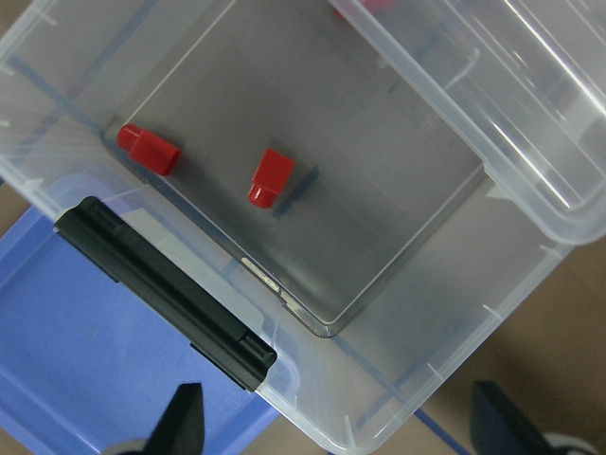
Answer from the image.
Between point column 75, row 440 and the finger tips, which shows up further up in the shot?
In the shot, the finger tips appear further up.
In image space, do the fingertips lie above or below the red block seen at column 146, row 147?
The fingertips appear below the red block seen at column 146, row 147 in the picture.
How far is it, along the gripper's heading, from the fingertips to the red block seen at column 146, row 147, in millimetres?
Around 274 mm forward.
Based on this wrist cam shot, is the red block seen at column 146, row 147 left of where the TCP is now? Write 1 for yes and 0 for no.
1
